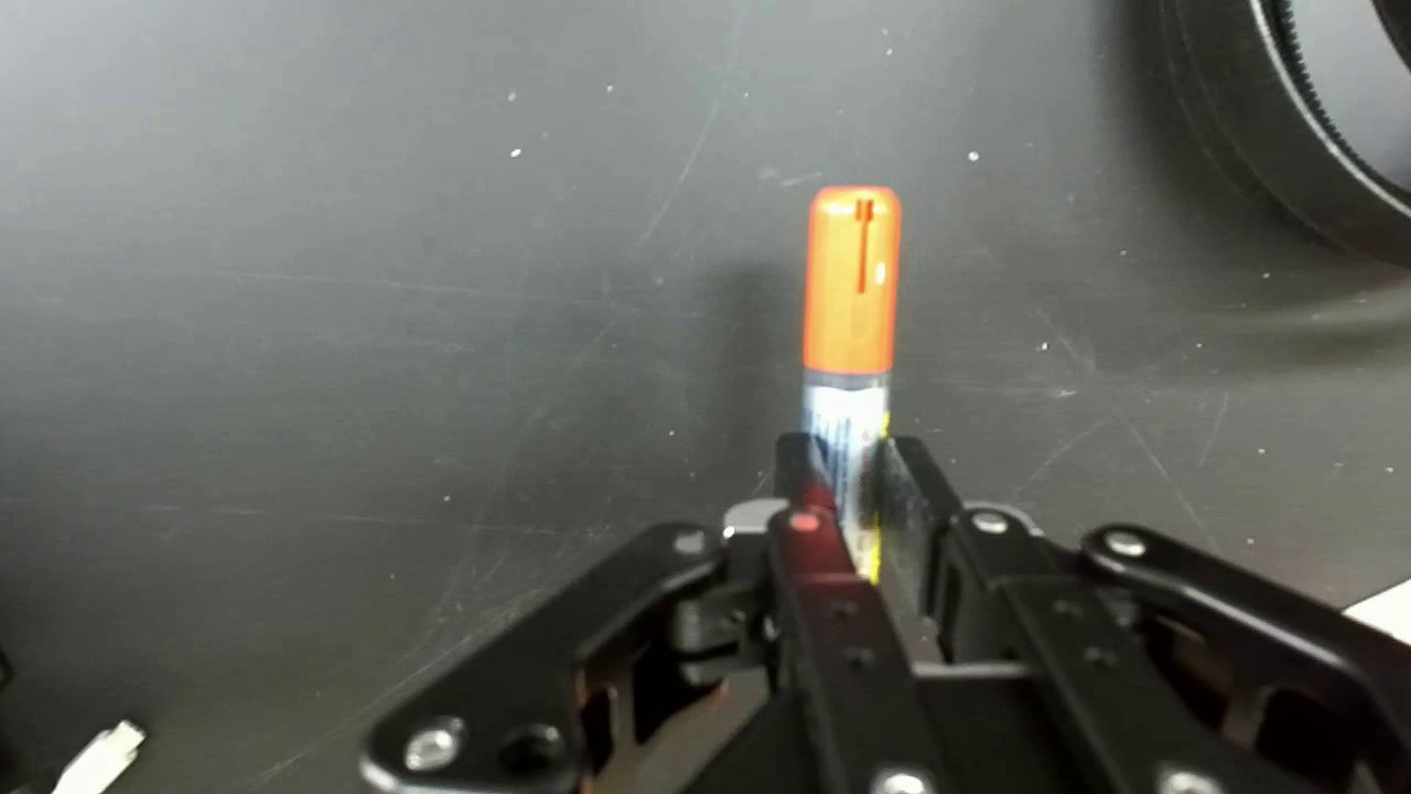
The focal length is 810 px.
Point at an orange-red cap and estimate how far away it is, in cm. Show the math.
Pixel: (854, 218)
Endpoints: (847, 372), (856, 186)
Size in pixels = √((856 - 847)² + (372 - 186)²) = 186 px
Real size ≈ 3.7 cm
Depth = focal length · real size / size in pixels = 810 · 3.7 / 186 = 16.1 cm
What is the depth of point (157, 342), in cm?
20.6
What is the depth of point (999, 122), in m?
0.219
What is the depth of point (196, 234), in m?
0.200
